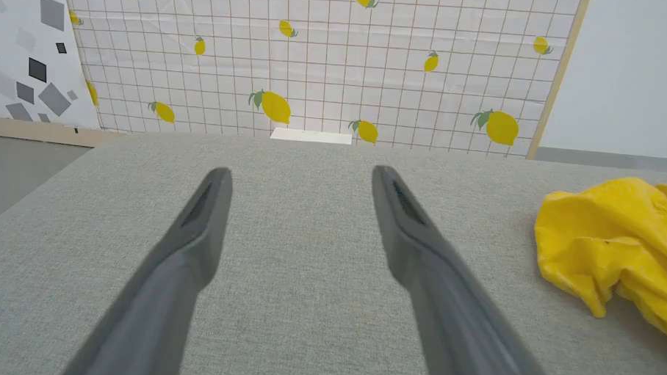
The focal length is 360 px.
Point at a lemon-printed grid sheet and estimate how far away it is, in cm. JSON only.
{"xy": [399, 34], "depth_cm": 83.3}
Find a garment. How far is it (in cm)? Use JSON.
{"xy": [631, 238], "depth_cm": 23.0}
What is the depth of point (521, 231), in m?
0.300
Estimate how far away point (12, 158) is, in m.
1.097
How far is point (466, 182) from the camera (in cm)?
37.6
